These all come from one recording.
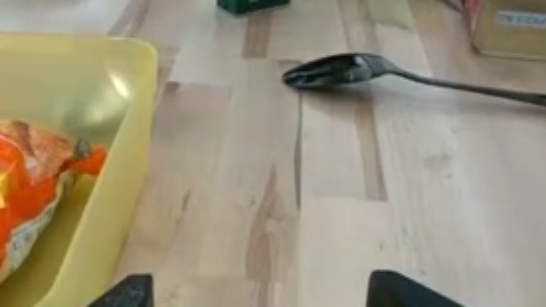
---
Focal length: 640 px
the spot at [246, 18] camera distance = 53.1 centimetres.
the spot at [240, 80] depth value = 43.7 centimetres.
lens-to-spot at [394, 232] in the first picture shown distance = 31.3 centimetres.
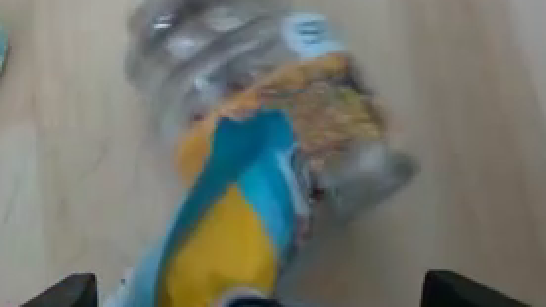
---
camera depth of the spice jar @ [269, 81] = 11.3 centimetres.
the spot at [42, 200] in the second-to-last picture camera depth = 25.5 centimetres.
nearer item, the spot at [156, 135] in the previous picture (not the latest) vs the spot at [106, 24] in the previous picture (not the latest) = The spot at [156, 135] in the previous picture (not the latest).
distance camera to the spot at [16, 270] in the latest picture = 13.7 centimetres.
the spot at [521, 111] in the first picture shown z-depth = 42.1 centimetres.
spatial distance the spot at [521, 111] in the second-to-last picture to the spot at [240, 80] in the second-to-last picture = 17.9 centimetres.
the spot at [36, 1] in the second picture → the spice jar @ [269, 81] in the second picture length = 7.4 centimetres.
